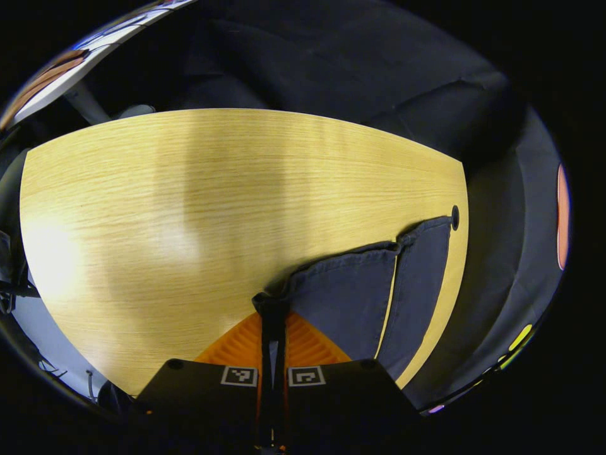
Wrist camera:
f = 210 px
**Question:** Of the jeans at <356, 297> and the point at <190, 261>, which has the smaller depth?
**Answer:** Should be the point at <190, 261>.

**Question:** distance the jeans at <356, 297> and the point at <228, 263>
Round it.
**Answer:** It's about 14 cm.

**Question:** I'd like to know the distance between the point at <257, 131> and the point at <226, 254>. Round it.
**Answer:** That's roughly 11 cm.

**Question:** Less than 79 cm between the lens and the point at <340, 81>?
**Answer:** yes

**Question:** Looking at this photo, is the point at <257, 131> or the point at <392, 294> farther from where the picture was taken?
**Answer:** The more distant is the point at <392, 294>.

**Question:** Say how far the point at <392, 294> is from the point at <340, 81>. Round it.
**Answer:** Looks like 63 cm.

**Question:** I'd like the distance from the camera to the point at <228, 263>. Round it.
**Answer:** Around 14 cm.

**Question:** Along the viewing direction, how far away is the point at <226, 254>? Round it.
**Answer:** I'd say 14 cm.

